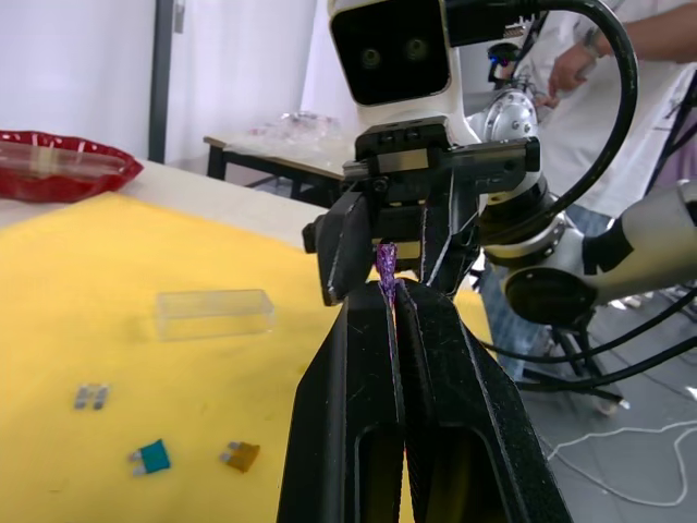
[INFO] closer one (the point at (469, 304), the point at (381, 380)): the point at (381, 380)
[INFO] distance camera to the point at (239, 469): 24.5 cm
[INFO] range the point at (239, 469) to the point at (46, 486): 9.6 cm
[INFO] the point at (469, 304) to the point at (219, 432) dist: 32.2 cm
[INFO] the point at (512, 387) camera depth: 6.5 cm
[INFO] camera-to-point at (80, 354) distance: 30.7 cm
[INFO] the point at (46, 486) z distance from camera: 21.8 cm
